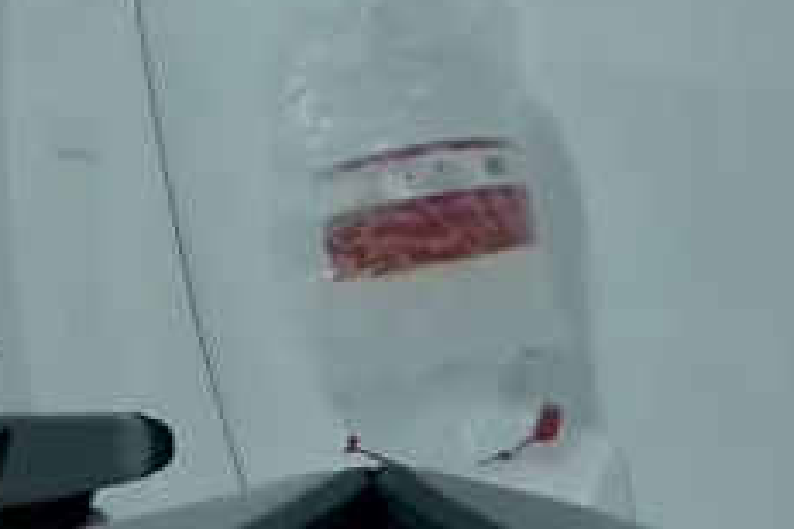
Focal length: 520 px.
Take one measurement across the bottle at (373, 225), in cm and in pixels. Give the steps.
Actual size ≈ 23.6 cm
Opposite edges: (287, 241), (530, 197)
Size in the image = √((530 - 287)² + (241 - 197)²) = 247 px
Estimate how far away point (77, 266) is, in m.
0.96
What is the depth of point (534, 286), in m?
0.47
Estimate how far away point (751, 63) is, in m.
0.53
